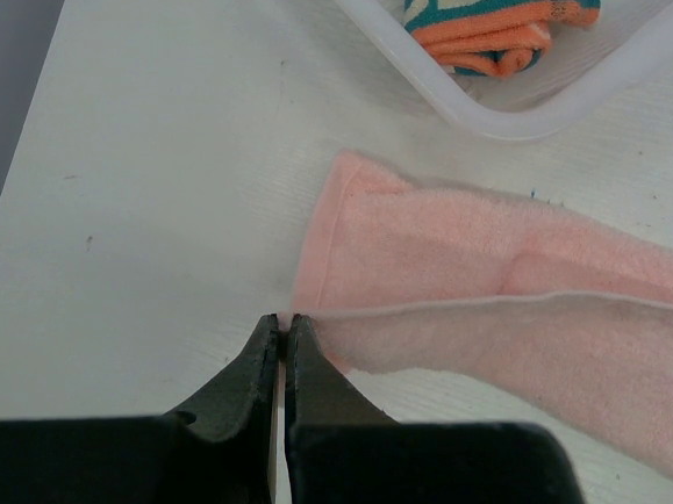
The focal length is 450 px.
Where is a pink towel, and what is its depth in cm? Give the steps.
Pixel: (535, 290)
Edge pixels: (484, 380), (545, 204)
Size in pixels = √((545 − 484)² + (380 − 204)²) = 186 px
Physical size ≈ 10.7 cm
Distance from the camera = focal length × physical size / size in pixels = 450 × 10.7 / 186 = 25.9 cm
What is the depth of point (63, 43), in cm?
33.3
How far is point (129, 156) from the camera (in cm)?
32.0
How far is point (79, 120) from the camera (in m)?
0.327
